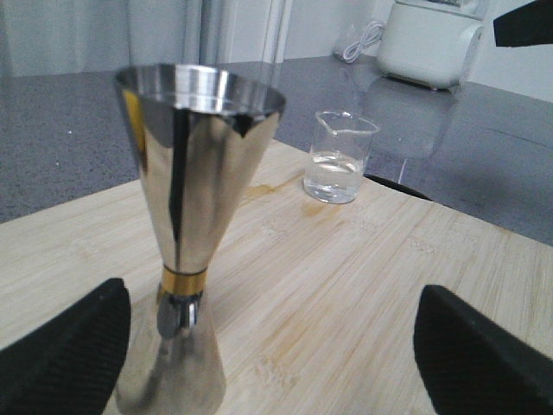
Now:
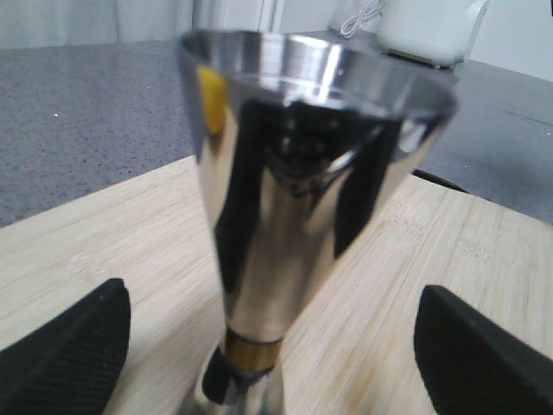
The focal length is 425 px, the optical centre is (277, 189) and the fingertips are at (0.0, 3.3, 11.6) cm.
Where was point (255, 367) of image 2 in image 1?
[186, 293]
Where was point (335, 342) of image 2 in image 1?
[279, 308]
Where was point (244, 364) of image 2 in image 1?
[177, 291]
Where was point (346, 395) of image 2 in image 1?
[279, 345]
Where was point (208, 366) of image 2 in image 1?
[156, 298]
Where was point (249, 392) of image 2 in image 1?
[183, 313]
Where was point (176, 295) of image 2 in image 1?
[156, 269]
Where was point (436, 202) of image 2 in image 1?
[396, 207]
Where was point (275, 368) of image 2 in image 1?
[202, 296]
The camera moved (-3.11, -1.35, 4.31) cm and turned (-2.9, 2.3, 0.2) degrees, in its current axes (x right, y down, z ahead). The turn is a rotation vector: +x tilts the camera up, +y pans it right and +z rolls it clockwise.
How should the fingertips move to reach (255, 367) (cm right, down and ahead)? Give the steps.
In image 1: (186, 293)
Lens distortion: small
Without the rotation = (186, 293) rotated by (2.9, -2.3, -0.2) degrees = (169, 272)
Shift in y = 272 - 367 = -95 px
Pixels from centre = 272 - 189 = 83 px
Depth = (focal length × move down - pixels from centre × move ahead) / shift = (425 × (-1.35) - 83 × 4.31) / (-95) = (-573.75 - 357.73) / (-95) = -931.48 / (-95) = 9.8 cm
Right of the camera = (x - centre x) × depth / focal length = (255 - 277) × 9.8 / 425 = -0.5 cm
Down from the camera = (y - centre y) × depth / focal length = (367 - 189) × 9.8 / 425 = 4.1 cm
Offset = (right, down, depth) - fingertips = (-0.5, 4.1, 9.8) - (0.0, 3.3, 11.6) = (-0.5, 0.8, -1.8) cm
If I closed now, would that point be between the fingertips? yes
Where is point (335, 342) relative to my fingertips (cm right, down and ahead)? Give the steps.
In image 1: (279, 308)
Lens distortion: small
Without the rotation = (279, 308) rotated by (2.9, -2.3, -0.2) degrees = (262, 285)
Shift in x = 262 - 335 = -73 px
Pixels from centre = 262 - 277 = -15 px
Depth = (focal length × move right - pixels from centre × move ahead) / shift = (425 × (-3.11) - (-15) × 4.31) / (-73) = (-1321.75 - (-64.65)) / (-73) = -1257.1 / (-73) = 17.2 cm
Right of the camera = (x - centre x) × depth / focal length = (335 - 277) × 17.2 / 425 = 2.3 cm
Down from the camera = (y - centre y) × depth / focal length = (342 - 189) × 17.2 / 425 = 6.2 cm
Offset = (right, down, depth) - fingertips = (2.3, 6.2, 17.2) - (0.0, 3.3, 11.6) = (2.3, 2.9, 5.6) cm
If I closed now, would that point be between the fingertips? no
